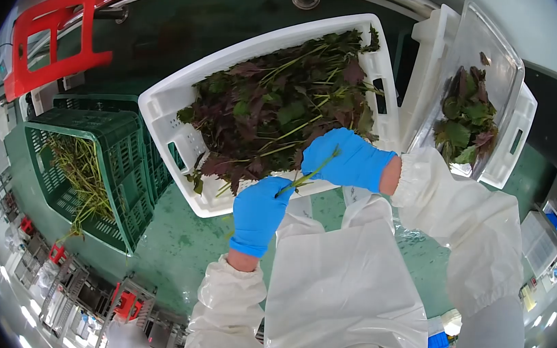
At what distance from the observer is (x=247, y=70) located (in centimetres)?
49.4

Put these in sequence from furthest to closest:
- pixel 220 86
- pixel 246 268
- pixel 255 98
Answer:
pixel 220 86
pixel 255 98
pixel 246 268

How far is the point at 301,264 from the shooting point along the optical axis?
1.662ft

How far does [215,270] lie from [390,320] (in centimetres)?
36.8

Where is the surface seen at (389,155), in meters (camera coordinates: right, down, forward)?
(0.151, -0.026, 0.258)

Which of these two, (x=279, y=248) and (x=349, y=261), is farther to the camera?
(x=279, y=248)

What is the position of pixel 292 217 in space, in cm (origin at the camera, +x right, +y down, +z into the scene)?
(4.4, 14.1, 67.1)

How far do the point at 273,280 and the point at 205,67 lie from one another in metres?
0.560

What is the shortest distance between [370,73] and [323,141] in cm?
23.6

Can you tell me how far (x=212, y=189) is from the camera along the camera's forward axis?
24.77 inches

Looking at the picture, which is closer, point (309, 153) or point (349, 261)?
point (309, 153)

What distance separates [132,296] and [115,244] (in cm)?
224.7

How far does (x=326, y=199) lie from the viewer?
1034 mm

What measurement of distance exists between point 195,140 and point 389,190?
0.533 meters

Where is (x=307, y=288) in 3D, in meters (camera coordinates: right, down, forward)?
(0.066, 0.270, 0.438)

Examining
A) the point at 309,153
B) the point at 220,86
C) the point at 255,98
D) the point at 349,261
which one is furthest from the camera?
the point at 220,86

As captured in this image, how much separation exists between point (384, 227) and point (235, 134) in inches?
19.69

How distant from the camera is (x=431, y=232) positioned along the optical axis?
8.45 inches

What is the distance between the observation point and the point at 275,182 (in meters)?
0.315

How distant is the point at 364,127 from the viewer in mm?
372

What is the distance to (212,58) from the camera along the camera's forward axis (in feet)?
1.258

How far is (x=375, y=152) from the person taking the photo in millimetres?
266
